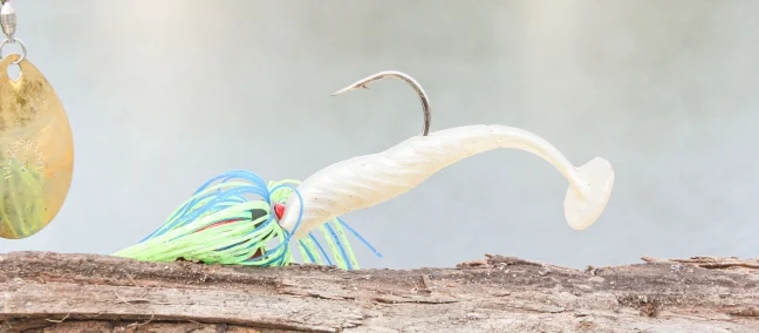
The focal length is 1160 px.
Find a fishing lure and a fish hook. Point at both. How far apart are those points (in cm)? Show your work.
Fishing lure: pixel (343, 194), depth ≈ 29.5 cm
Fish hook: pixel (399, 76), depth ≈ 29.9 cm
Difference across the image ≈ 3.3 cm
Depth difference = 29.9 − 29.5 = 0.4 cm
Distance = √(difference across the image² + depth difference²) = √(3.3² + 0.4²) = 3.3 cm
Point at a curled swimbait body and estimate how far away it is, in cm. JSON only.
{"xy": [430, 160], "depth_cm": 29.7}
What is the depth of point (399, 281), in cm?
28.0
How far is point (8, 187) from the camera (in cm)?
28.9
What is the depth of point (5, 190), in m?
0.289
